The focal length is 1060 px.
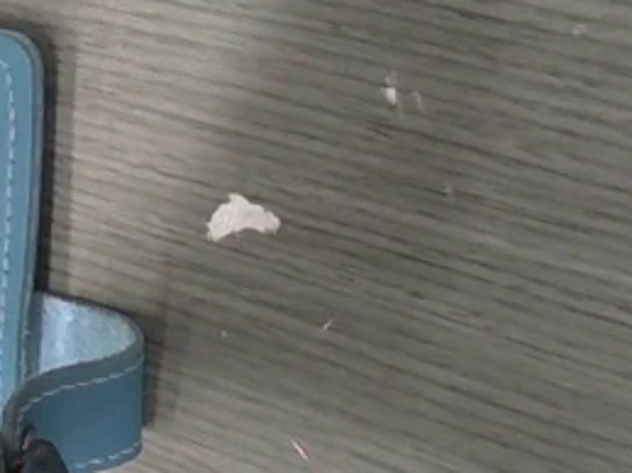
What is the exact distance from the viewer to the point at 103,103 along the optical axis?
0.152m

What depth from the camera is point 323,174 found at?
0.487 ft

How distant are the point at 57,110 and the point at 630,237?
78mm

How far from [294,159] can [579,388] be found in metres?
0.048

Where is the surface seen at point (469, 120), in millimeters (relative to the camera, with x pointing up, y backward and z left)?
(14, -142, -18)

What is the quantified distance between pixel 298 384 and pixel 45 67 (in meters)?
0.060

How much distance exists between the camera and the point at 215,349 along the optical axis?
6.36 inches

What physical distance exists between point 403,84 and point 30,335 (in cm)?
7.0

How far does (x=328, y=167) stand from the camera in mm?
148

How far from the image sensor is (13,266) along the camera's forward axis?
0.523 ft

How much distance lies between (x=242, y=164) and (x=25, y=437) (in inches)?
1.90

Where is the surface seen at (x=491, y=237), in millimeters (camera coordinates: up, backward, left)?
(0, -146, -21)

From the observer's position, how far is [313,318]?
15.6cm

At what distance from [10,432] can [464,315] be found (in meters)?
0.063

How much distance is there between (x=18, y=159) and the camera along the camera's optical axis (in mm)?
152

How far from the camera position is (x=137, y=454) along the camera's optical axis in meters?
0.172

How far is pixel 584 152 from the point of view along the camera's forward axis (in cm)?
14.0

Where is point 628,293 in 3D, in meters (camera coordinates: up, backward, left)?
(-0.008, -0.145, -0.037)
